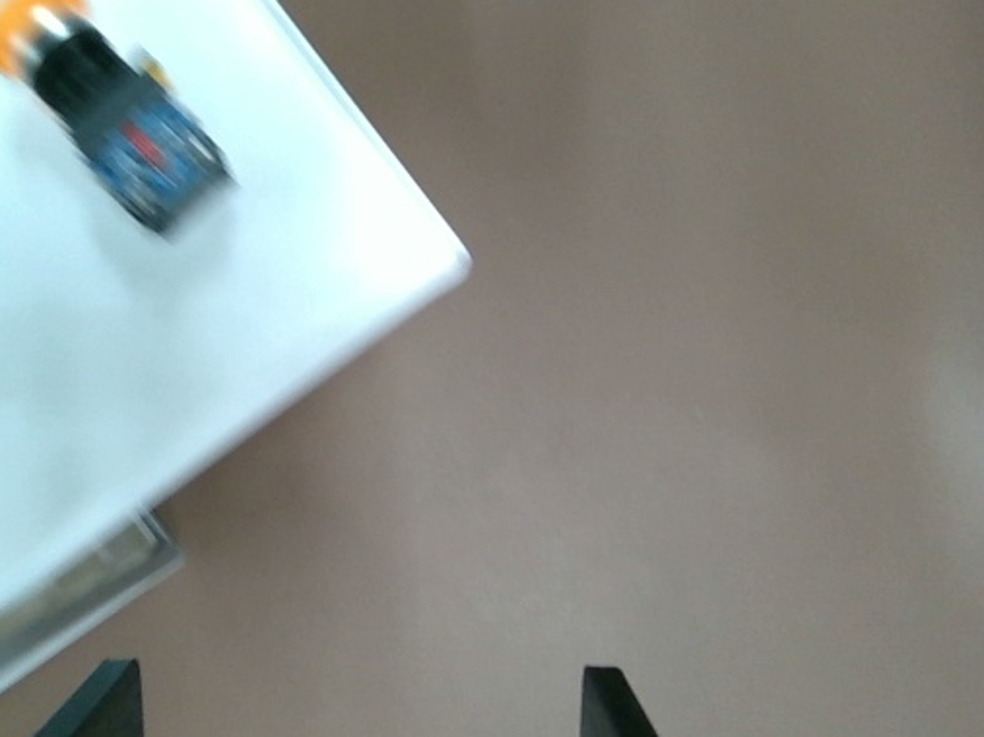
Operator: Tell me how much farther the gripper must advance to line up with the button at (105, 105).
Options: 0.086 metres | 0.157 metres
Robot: 0.086 metres
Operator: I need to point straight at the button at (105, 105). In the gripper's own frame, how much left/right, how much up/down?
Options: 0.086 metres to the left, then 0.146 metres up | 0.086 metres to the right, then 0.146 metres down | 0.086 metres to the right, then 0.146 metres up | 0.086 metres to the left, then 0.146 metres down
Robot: 0.086 metres to the left, then 0.146 metres up
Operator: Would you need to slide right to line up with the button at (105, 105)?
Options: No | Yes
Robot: No
